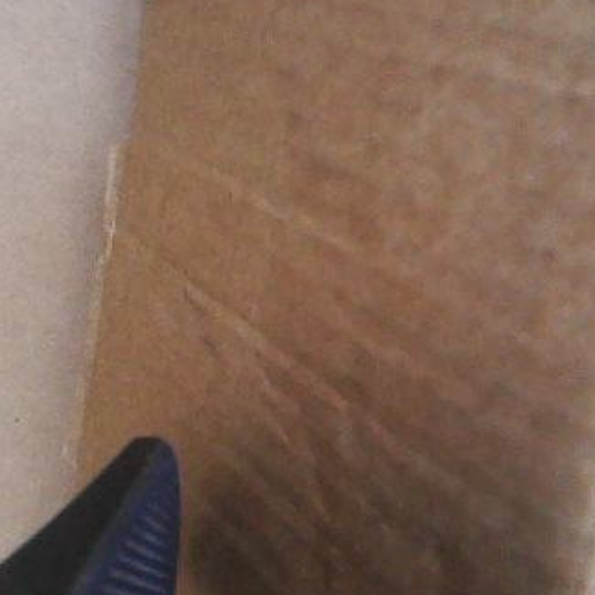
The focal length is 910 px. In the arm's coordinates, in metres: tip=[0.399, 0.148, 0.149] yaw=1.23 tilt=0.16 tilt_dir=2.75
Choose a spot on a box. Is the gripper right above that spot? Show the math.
Box: pixel (433, 144)
Going straight down, the gripper lands at: (330, 505)
Gap right in the image: about 0.009 m
Gap up in the image: about 0.050 m
Image right, in the arm's axes = (cos(yaw), sin(yaw)) = (cos(1.23), sin(1.23)) = (0.334, 0.942)
Image up, in the arm's axes = (-sin(yaw), cos(yaw)) = (-0.942, 0.334)
Move = gap right * image right + gap up * image up = 0.009 * (0.334, 0.942) + 0.050 * (-0.942, 0.334) = (-0.044, 0.025) m
Target = tip + move = (0.399, 0.148) + (-0.044, 0.025) = (0.355, 0.173) m
Length of the move = sqrt((-0.044)^2 + 0.025^2) = 0.051 m
Lined up (within 0.02 m)? 0.051 >= 0.02, so no
